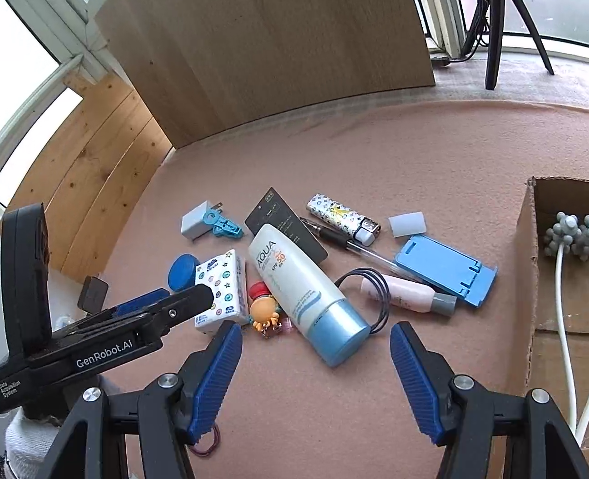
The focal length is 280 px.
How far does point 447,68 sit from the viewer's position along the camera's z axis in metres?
0.327

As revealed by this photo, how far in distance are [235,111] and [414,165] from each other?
351 mm

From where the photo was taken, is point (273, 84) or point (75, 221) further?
point (75, 221)

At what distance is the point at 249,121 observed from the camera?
0.480m

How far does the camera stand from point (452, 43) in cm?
31.6

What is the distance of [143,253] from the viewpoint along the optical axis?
42.2 cm

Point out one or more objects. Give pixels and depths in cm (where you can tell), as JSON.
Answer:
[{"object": "cardboard box", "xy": [526, 264], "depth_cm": 12.7}, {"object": "blue phone stand", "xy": [445, 271], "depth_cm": 18.5}, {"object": "lighter", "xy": [342, 219], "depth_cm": 25.3}, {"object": "pink bottle", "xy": [404, 296], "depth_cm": 18.4}, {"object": "grey-headed massager", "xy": [579, 233]}, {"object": "pen", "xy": [358, 248], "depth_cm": 23.4}]

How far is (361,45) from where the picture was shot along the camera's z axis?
0.310 meters

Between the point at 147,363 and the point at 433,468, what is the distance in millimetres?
328

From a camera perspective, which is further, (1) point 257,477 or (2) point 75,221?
(2) point 75,221

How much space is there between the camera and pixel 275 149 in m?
0.385

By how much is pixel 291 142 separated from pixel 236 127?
0.176m

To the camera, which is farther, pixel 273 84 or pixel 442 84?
pixel 273 84

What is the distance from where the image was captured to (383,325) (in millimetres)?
187

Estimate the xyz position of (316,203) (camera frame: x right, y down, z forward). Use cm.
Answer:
(2.2, -3.6, 27.8)

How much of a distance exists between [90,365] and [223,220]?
0.231 m

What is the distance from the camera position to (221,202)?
1.240ft

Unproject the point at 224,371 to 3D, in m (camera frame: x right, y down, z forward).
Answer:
(-0.025, 0.046, 0.088)
